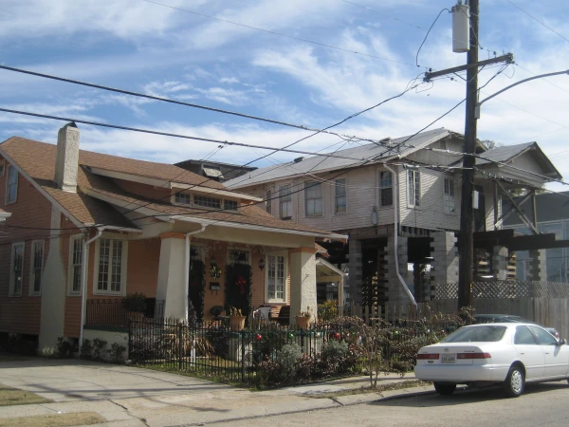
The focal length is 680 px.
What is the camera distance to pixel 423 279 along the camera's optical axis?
3276cm

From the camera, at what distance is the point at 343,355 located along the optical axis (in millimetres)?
15004

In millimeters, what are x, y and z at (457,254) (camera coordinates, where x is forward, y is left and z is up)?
(26498, -6703, -1598)

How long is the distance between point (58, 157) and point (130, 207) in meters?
3.13

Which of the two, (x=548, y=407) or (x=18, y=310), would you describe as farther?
(x=18, y=310)

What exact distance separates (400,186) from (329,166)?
3.71 meters

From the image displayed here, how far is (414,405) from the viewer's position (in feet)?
39.8

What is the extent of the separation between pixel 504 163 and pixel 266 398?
17655 millimetres

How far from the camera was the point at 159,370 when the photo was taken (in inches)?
632

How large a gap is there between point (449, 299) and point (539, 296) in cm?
285

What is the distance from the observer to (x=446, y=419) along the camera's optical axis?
1028 cm

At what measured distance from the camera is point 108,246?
20002 millimetres

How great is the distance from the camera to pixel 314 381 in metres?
14.6

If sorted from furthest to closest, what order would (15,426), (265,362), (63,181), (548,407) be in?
(63,181) → (265,362) → (548,407) → (15,426)

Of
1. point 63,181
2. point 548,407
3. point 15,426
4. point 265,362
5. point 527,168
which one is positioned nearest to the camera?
point 15,426

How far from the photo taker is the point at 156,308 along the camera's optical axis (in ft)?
59.1

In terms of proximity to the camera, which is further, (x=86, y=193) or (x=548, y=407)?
(x=86, y=193)

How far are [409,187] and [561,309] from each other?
7465 millimetres

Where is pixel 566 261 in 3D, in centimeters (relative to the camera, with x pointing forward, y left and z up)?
(4639, -1913, -325)

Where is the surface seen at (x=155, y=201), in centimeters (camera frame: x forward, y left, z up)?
(2029, 384, 35)

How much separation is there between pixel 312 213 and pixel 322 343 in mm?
14947

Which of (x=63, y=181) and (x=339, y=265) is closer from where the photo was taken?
(x=63, y=181)

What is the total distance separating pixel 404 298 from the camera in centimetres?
2592
